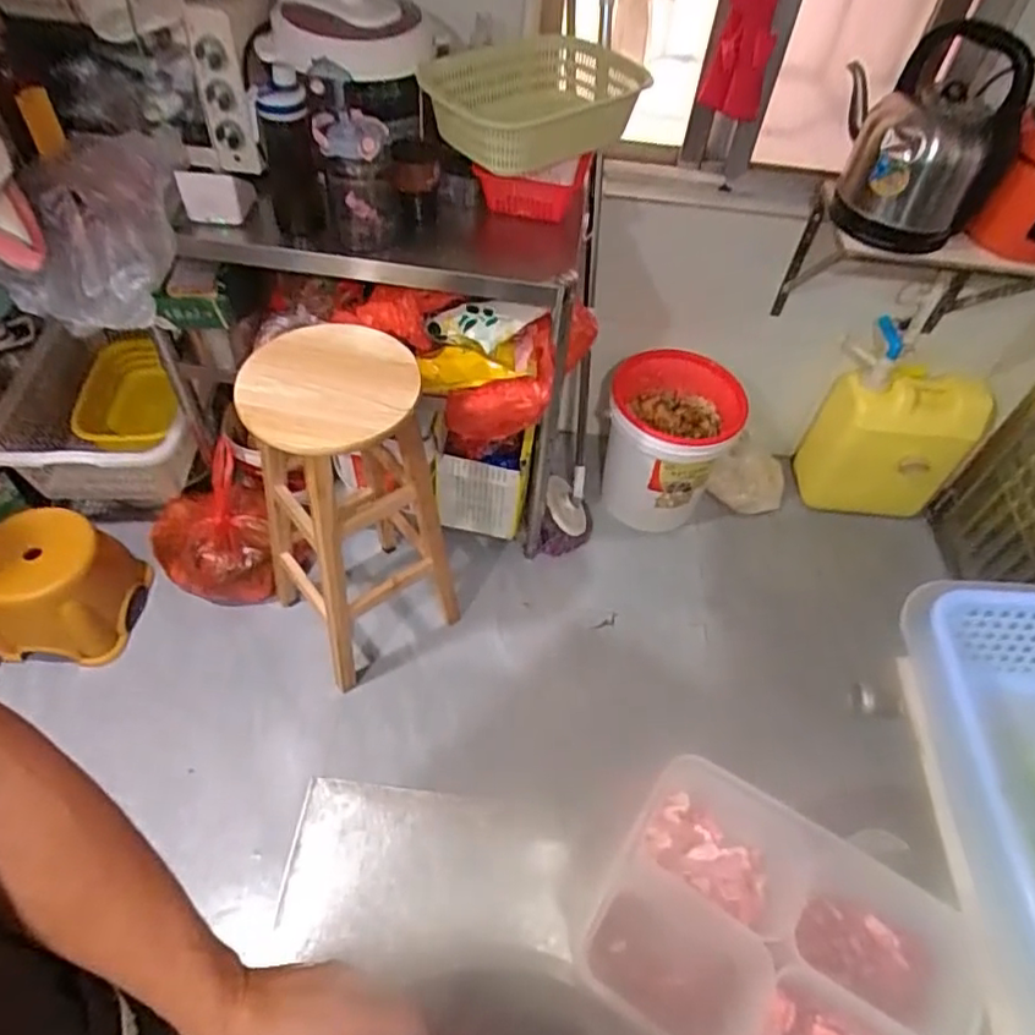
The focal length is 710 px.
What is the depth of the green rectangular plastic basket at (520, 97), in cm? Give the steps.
Edge pixels: (435, 123), (652, 80)
Actual size ≈ 36.7 cm
Apparent size = √((652 − 435)² + (123 − 80)²) = 221 px
Distance from the camera = focal length × actual size ÷ apparent size = 710 × 36.7 ÷ 221 = 117.9 cm
